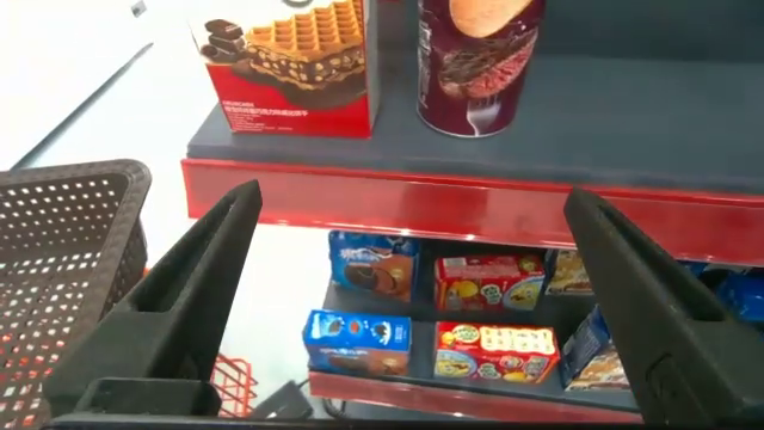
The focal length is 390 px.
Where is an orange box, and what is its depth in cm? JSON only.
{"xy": [505, 352], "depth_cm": 46.4}
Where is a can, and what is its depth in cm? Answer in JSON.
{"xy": [479, 34], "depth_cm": 19.5}
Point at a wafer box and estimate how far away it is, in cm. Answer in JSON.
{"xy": [288, 49], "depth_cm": 20.9}
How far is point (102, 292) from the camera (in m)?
0.24
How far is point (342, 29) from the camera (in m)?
0.20
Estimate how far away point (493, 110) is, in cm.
22.9
